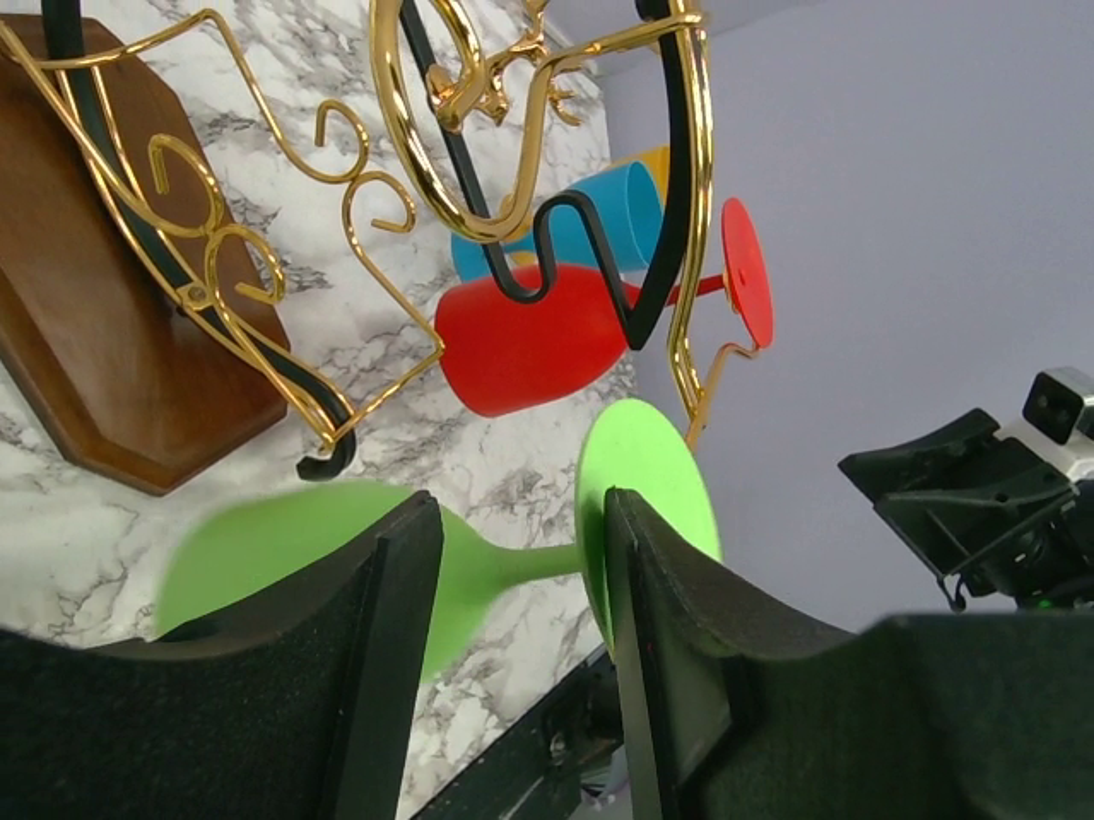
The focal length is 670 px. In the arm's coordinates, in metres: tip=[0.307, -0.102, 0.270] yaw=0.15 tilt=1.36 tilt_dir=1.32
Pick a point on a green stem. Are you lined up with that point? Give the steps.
Green stem: pixel (515, 561)
Spot straight below the gripper: (520, 502)
Offset right in the picture ~ 0.026 m
Offset up in the picture ~ -0.012 m
Picture right, in the arm's axes = (cos(yaw), sin(yaw)) = (cos(0.15), sin(0.15)) = (0.989, 0.149)
Picture up, in the arm's axes = (-sin(yaw), cos(yaw)) = (-0.149, 0.989)
Move = offset right * picture right + offset up * picture up = 0.026 * (0.989, 0.149) + (-0.012) * (-0.149, 0.989) = (0.028, -0.008) m
Goal = tip + move = (0.307, -0.102) + (0.028, -0.008) = (0.335, -0.110) m
Distance to move = sqrt(0.028**2 + (-0.008)**2) = 0.029 m
Lined up (within 0.02 m)? 0.029 >= 0.02, so no
